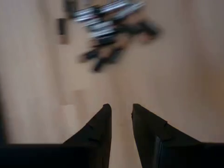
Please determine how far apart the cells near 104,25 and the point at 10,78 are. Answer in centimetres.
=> Straight line: 32 cm.
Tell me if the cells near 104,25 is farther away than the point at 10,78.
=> No
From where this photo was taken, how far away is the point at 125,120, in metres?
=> The point at 125,120 sits about 0.25 m away.
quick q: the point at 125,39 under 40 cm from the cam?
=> Yes
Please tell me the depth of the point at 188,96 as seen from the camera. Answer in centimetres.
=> About 21 cm from the camera.
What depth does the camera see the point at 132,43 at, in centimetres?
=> Approximately 24 cm.
